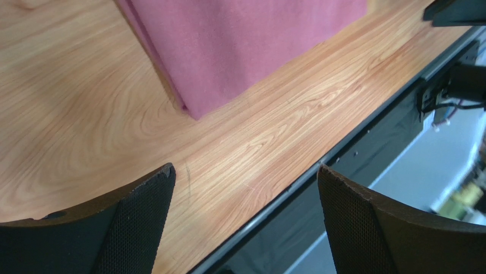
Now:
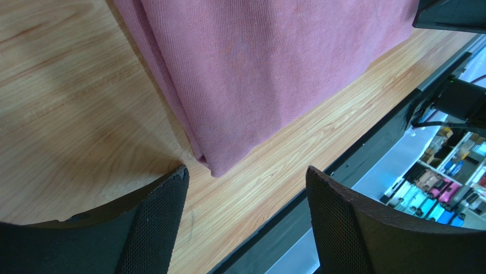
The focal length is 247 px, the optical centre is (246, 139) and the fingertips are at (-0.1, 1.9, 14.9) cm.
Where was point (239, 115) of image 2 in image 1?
[206, 65]
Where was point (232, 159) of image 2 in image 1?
[206, 104]
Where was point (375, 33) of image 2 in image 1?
[321, 3]
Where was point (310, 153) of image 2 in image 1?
[301, 128]
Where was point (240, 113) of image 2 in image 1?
[207, 64]
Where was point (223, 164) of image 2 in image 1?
[198, 106]
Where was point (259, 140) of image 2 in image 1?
[229, 92]
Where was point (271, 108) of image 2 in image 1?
[233, 62]
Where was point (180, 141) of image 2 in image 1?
[166, 90]
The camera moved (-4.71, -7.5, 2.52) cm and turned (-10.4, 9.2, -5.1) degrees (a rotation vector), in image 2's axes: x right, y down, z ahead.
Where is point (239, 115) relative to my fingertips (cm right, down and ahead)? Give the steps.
Same point in image 1: (206, 65)
Lens distortion: small
With the camera's turn undone = (206, 65) rotated by (10.4, -9.2, 5.1) degrees = (169, 3)
Disparity in y = 3 - 115 = -112 px
Pixels from centre = 3 - 139 = -136 px
Depth = (focal length · move down - pixels from centre · move ahead) / disparity = (247 · (-7.5) - (-136) · 2.52) / (-112) = (-1852.5 - (-342.72)) / (-112) = -1509.78 / (-112) = 13.5 cm
Right of the camera = (x - centre x) · depth / focal length = (239 - 246) · 13.5 / 247 = -0.4 cm
Down from the camera = (y - centre y) · depth / focal length = (115 - 139) · 13.5 / 247 = -1.3 cm
From the fingertips = (right, down, depth) - fingertips = (-0.4, -1.3, 13.5) - (-0.1, 1.9, 14.9) = (-0.3, -3.2, -1.4) cm
Between the fingers? no
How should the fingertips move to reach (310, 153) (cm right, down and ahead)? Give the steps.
Same point in image 1: (301, 128)
Lens distortion: small
With the camera's turn undone = (301, 128) rotated by (10.4, -9.2, 5.1) degrees = (264, 86)
Disparity in y = 86 - 153 = -67 px
Pixels from centre = 86 - 139 = -53 px
Depth = (focal length · move down - pixels from centre · move ahead) / disparity = (247 · (-7.5) - (-53) · 2.52) / (-67) = (-1852.5 - (-133.56)) / (-67) = -1718.94 / (-67) = 25.7 cm
Right of the camera = (x - centre x) · depth / focal length = (310 - 246) · 25.7 / 247 = 6.7 cm
Down from the camera = (y - centre y) · depth / focal length = (153 - 139) · 25.7 / 247 = 1.5 cm
From the fingertips = (right, down, depth) - fingertips = (6.7, 1.5, 25.7) - (-0.1, 1.9, 14.9) = (6.8, -0.4, 10.8) cm
Between the fingers? no
